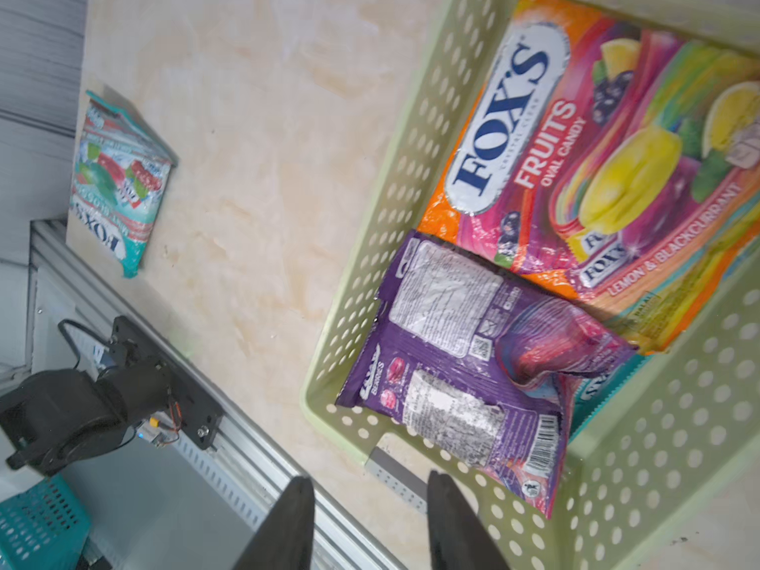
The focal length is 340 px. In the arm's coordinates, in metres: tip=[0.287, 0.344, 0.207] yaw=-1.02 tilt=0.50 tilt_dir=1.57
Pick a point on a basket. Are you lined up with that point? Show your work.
Basket: at (702, 409)
Going straight down, the gripper lands at: (466, 329)
Error right in the picture ≈ 0.125 m
Error up in the picture ≈ -0.025 m
Picture right, in the arm's axes = (cos(yaw), sin(yaw)) = (cos(-1.02), sin(-1.02)) = (0.523, -0.852)
Picture up, in the arm's axes = (-sin(yaw), cos(yaw)) = (0.852, 0.523)
Move = error right · picture right + error up · picture up = 0.125 · (0.523, -0.852) + (-0.025) · (0.852, 0.523) = (0.044, -0.120) m
Goal = tip + move = (0.287, 0.344) + (0.044, -0.120) = (0.331, 0.224) m
Distance to move = √(0.044² + (-0.120)²) = 0.128 m
Lined up (within 0.02 m)? 0.128 ≥ 0.02, so no
